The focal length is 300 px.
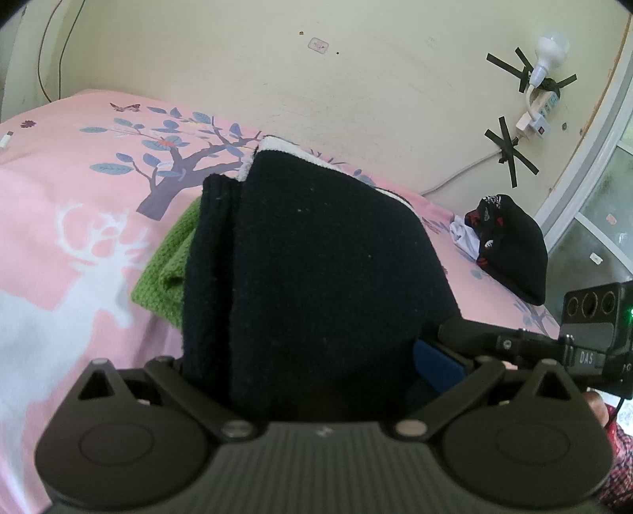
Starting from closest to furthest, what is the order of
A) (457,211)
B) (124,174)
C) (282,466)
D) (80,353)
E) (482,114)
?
(282,466)
(80,353)
(124,174)
(482,114)
(457,211)

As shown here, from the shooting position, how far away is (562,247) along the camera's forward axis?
62.7 cm

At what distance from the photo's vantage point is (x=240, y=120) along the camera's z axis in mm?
498

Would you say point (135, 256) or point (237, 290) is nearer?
point (237, 290)

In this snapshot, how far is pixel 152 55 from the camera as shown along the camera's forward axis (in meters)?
0.37

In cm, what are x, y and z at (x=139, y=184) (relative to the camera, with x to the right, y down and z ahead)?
(-16.2, -7.6, 21.7)

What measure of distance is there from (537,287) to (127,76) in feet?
2.96

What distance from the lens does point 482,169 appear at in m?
0.61

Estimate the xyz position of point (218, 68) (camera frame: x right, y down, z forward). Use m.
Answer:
(-0.190, -0.368, 0.424)

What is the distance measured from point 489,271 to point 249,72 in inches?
22.71

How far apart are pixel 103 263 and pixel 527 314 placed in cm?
58.8

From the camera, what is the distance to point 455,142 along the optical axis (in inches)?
22.39

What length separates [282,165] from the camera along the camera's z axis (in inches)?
5.71

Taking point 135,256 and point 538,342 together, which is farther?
point 135,256

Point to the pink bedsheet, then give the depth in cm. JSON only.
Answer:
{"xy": [79, 198], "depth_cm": 16.7}

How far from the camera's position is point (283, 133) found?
529mm

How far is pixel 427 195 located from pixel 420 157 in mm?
98

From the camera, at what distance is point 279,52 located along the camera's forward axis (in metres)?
0.42
